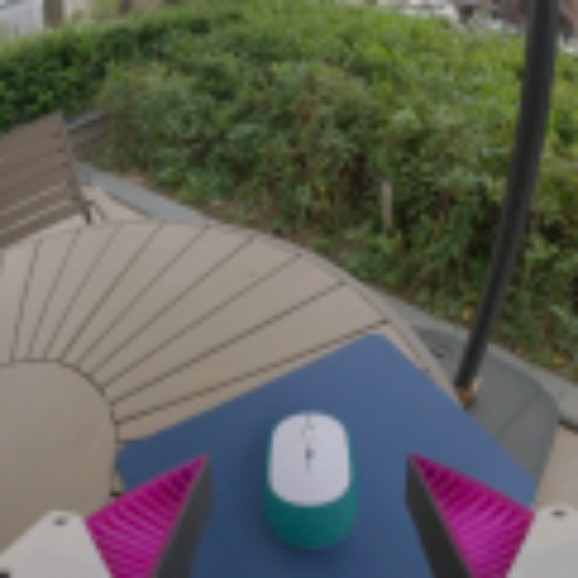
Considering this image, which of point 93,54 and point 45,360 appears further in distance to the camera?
point 93,54

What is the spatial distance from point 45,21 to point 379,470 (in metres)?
5.064

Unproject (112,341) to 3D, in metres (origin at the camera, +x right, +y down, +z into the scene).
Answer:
(-0.175, 0.050, 0.386)

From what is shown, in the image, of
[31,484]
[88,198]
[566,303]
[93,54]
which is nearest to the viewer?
[31,484]

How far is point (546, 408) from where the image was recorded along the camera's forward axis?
95.7 cm

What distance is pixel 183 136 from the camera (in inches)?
85.53

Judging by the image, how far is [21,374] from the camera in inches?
13.82

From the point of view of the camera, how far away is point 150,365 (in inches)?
14.19

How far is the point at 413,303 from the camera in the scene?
1503mm

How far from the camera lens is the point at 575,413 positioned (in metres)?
1.058

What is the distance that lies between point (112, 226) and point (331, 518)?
0.498 m

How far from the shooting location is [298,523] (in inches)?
8.68

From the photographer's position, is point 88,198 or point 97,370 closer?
point 97,370

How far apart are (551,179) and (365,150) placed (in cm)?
76.6

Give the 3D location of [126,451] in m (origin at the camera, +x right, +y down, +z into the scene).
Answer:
(-0.126, 0.123, 0.287)

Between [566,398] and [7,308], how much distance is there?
145.6 cm

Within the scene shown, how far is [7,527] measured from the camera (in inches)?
8.87

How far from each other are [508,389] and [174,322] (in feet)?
3.156

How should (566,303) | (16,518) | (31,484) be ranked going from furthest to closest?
1. (566,303)
2. (31,484)
3. (16,518)

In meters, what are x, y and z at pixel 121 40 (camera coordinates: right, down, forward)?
(-1.449, -2.122, 2.885)

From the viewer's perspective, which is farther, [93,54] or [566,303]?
[93,54]

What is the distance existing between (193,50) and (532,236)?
2479mm

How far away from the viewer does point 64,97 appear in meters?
2.745
